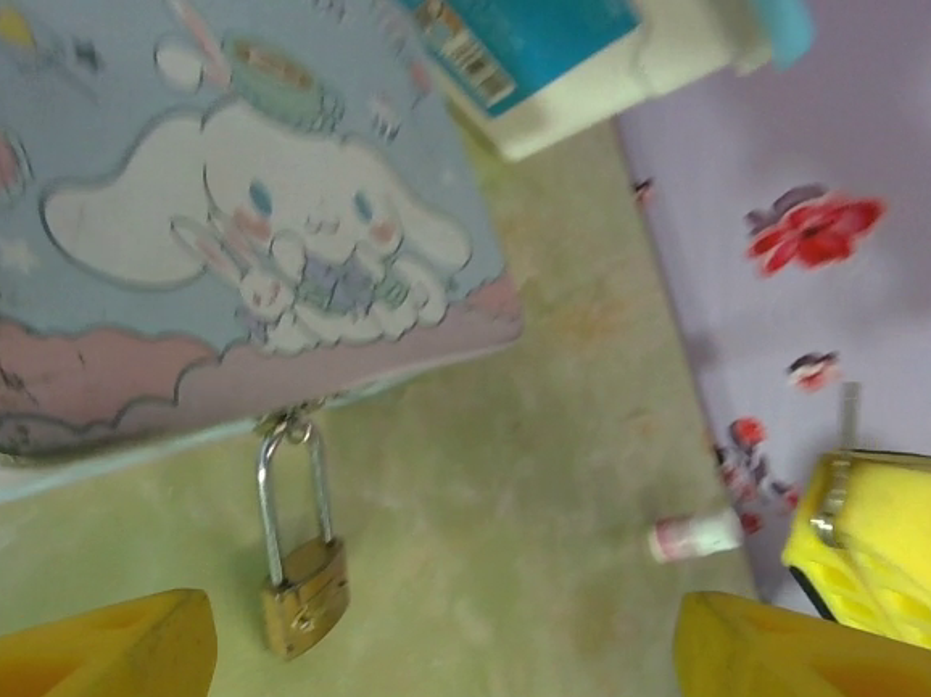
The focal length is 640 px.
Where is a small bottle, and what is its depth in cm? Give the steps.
Location: (699, 535)
Endpoints: (650, 543), (740, 527)
Apparent size = sqrt((740 - 650)^2 + (543 - 527)^2) = 91 px
True size: about 5.8 cm
Distance from the camera = focal length * true size / apparent size = 640 * 5.8 / 91 = 40.8 cm
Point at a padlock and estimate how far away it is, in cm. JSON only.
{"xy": [305, 596], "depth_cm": 18.3}
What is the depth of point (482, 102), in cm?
38.1
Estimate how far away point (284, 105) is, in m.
0.156
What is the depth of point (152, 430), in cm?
10.5
